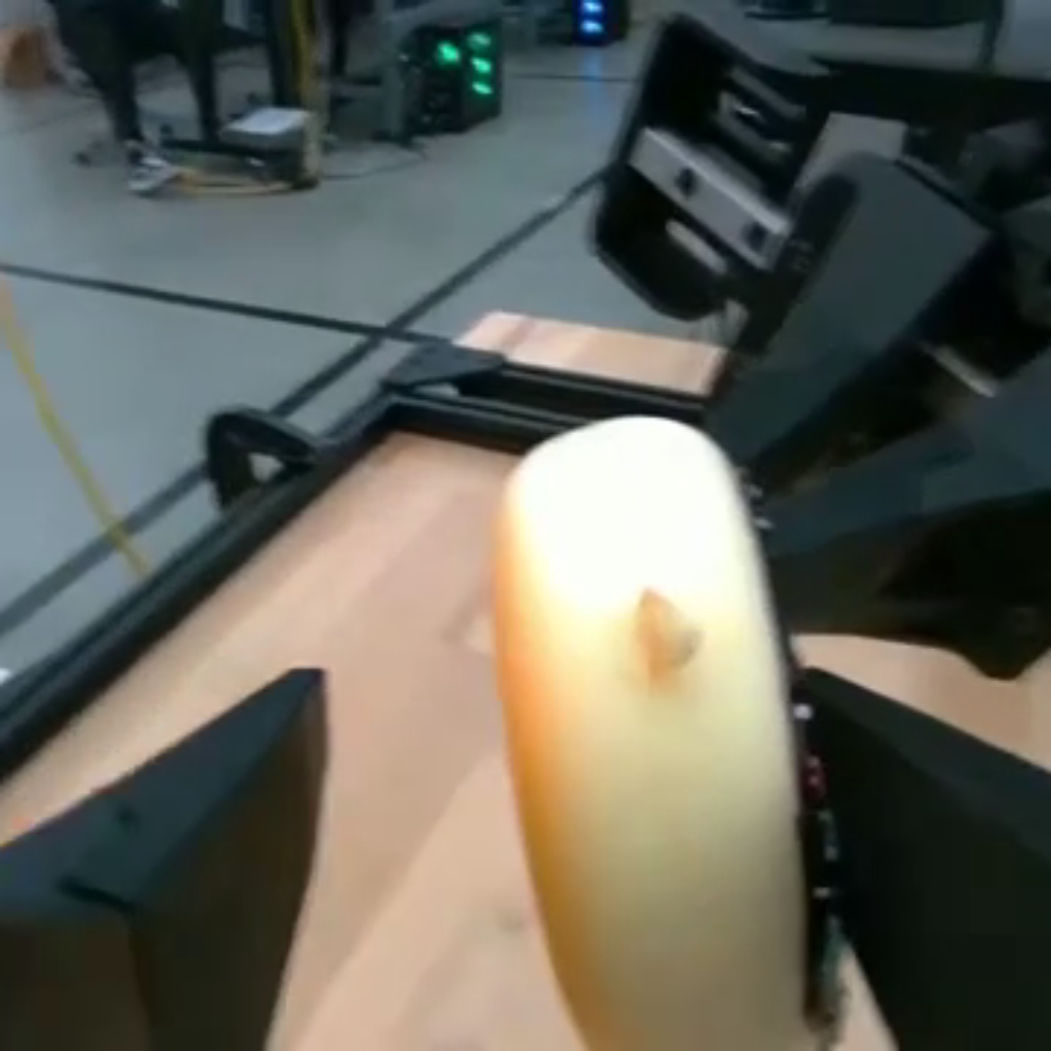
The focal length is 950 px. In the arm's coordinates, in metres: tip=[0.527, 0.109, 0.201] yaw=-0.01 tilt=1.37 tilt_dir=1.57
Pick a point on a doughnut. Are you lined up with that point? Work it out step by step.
Doughnut: pixel (646, 702)
Where the gripper would land if it went straight down: (550, 700)
Error right in the image ≈ 0.007 m
Error up in the image ≈ -0.017 m
Image right, in the arm's axes = (cos(yaw), sin(yaw)) = (cos(-0.01), sin(-0.01)) = (1.000, -0.010)
Image up, in the arm's axes = (-sin(yaw), cos(yaw)) = (0.010, 1.000)
Move = error right × image right + error up × image up = 0.007 × (1.000, -0.010) + (-0.017) × (0.010, 1.000) = (0.007, -0.017) m
Target = tip + move = (0.527, 0.109) + (0.007, -0.017) = (0.534, 0.092) m
Distance to move = √(0.007² + (-0.017)²) = 0.018 m
Lined up (within 0.02 m)? 0.018 < 0.02, so yes
